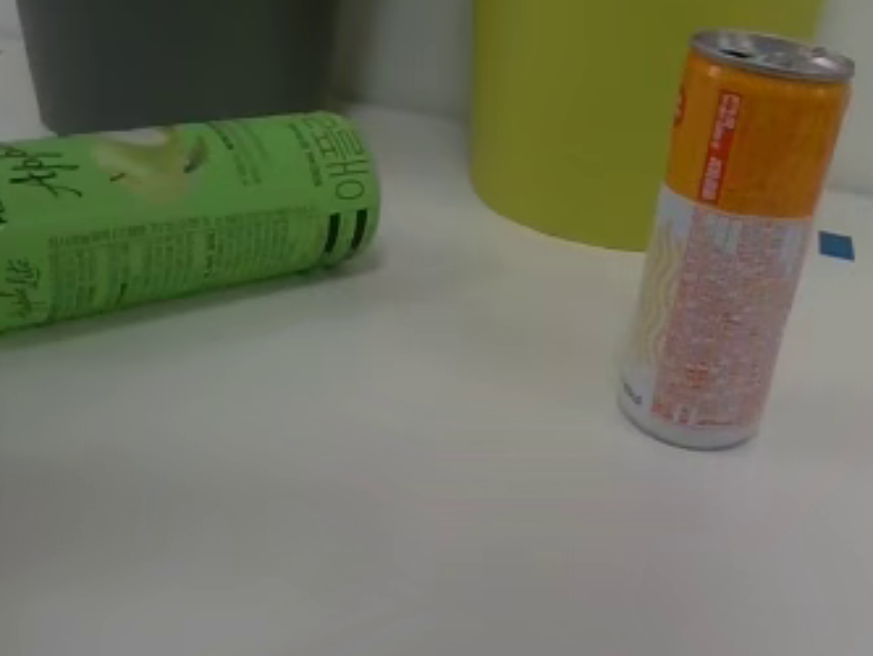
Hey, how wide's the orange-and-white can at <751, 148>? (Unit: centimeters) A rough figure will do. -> 5cm
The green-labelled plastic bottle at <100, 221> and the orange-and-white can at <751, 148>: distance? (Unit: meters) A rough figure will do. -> 0.22m
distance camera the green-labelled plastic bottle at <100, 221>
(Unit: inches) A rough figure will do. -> 14in
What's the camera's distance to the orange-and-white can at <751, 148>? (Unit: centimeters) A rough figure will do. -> 31cm
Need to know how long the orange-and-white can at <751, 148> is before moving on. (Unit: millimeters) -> 136mm
